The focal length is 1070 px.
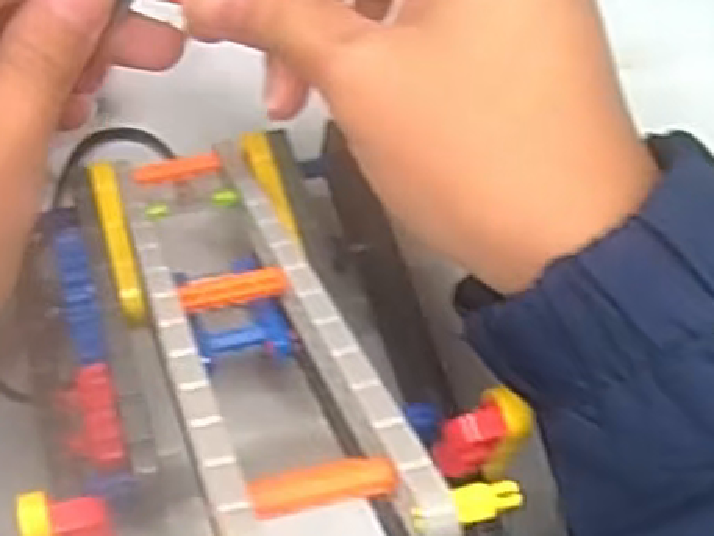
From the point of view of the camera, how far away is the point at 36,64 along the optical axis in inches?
9.03

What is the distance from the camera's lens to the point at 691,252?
0.21 meters

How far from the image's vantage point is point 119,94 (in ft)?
1.13

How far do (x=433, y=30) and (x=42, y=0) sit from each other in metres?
0.09

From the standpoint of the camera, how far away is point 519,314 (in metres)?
0.22

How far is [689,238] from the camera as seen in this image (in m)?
0.21

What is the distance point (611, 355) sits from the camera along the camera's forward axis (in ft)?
0.72

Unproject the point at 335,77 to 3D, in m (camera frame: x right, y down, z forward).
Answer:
(-0.005, -0.041, 0.233)

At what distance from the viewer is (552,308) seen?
8.59 inches

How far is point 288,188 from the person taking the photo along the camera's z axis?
11.74 inches

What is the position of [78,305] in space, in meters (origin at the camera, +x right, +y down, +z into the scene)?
(-0.069, 0.009, 0.259)

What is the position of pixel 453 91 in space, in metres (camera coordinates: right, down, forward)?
(0.019, -0.035, 0.221)

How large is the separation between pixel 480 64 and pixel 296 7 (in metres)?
0.05

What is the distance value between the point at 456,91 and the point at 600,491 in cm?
8.8

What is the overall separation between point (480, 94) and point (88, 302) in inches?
4.28

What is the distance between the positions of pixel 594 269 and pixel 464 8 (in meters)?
0.06

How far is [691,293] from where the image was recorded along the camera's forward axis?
8.36 inches

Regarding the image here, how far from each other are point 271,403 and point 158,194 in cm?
8.8
